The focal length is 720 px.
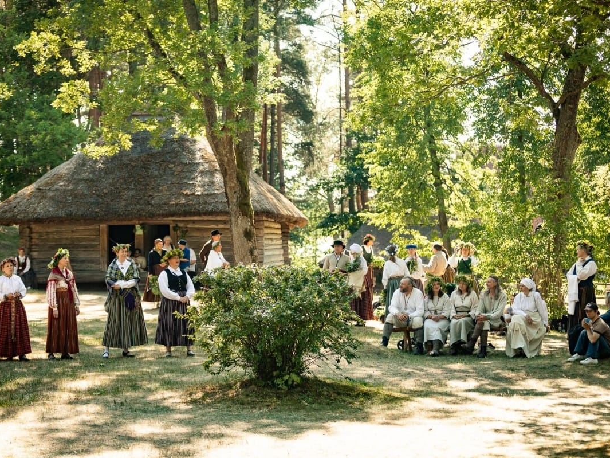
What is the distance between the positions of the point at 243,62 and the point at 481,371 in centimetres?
749

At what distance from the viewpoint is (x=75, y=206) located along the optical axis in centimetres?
2248

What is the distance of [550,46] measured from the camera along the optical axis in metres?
12.5

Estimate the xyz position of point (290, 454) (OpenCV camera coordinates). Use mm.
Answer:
(-118, 1845, 5878)

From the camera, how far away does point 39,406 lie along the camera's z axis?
779cm

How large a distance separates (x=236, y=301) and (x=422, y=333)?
16.0ft

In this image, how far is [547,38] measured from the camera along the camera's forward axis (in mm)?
12447

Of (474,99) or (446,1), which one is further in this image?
(474,99)

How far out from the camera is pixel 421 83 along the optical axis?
48.8 feet

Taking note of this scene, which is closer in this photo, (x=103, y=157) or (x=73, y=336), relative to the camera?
(x=73, y=336)

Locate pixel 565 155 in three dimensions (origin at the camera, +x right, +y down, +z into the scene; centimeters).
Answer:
(557, -158, 1543)

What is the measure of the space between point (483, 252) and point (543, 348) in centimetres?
273

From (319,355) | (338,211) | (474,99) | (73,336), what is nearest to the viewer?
(319,355)

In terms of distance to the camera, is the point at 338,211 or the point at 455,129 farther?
the point at 338,211

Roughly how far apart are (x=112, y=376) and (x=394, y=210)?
53.9ft

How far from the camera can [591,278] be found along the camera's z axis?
13070 millimetres

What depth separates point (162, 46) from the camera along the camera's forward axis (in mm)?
15157

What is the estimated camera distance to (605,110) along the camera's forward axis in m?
22.1

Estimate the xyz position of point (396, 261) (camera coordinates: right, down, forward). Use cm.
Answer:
(188, 66, 1475)

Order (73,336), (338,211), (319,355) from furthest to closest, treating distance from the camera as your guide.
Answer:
(338,211) → (73,336) → (319,355)

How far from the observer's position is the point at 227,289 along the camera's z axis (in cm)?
832

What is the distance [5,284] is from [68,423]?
426 centimetres

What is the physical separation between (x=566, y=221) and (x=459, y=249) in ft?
7.16
